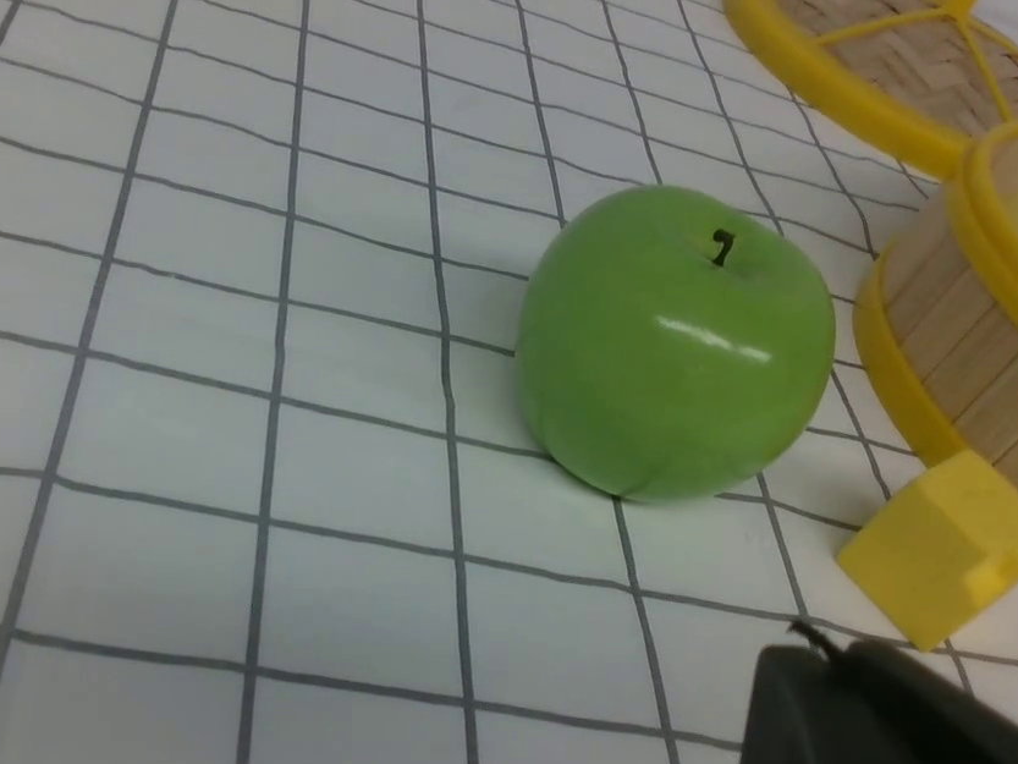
Jaw opening for the yellow cube, in cm? 4.8 cm.
Between the basket located at (x=964, y=352) and the yellow cube located at (x=947, y=561), what's the distance, in cm? 9.3 cm.
Looking at this photo, is the yellow cube or the basket farther from where the picture was taken? The basket.
